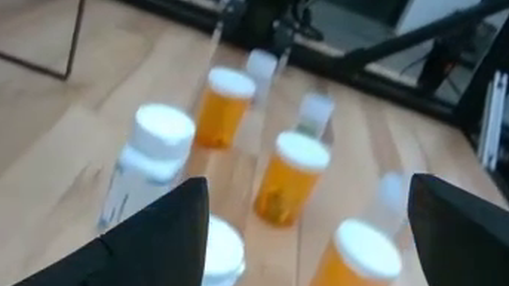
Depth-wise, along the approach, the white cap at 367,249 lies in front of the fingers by six inches.
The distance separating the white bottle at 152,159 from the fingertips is eight inches.
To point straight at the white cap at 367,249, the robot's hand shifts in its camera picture down.
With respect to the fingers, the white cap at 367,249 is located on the right.
